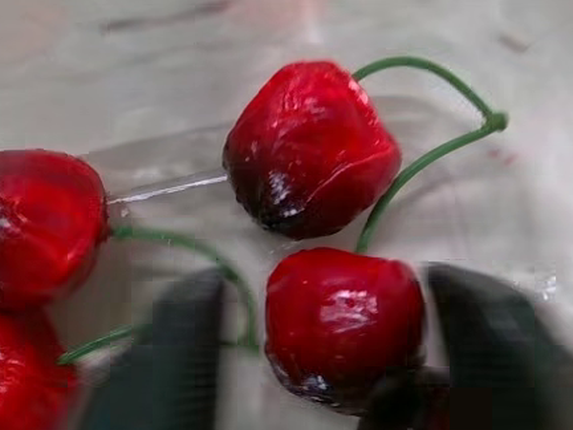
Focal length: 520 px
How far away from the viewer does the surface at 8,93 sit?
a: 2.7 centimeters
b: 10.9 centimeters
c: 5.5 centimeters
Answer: b: 10.9 centimeters
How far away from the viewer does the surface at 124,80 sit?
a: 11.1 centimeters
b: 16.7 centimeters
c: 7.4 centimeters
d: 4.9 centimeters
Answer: a: 11.1 centimeters
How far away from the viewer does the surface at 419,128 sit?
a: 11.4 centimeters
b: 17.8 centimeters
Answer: a: 11.4 centimeters
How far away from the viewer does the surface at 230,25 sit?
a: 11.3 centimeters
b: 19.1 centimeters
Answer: a: 11.3 centimeters
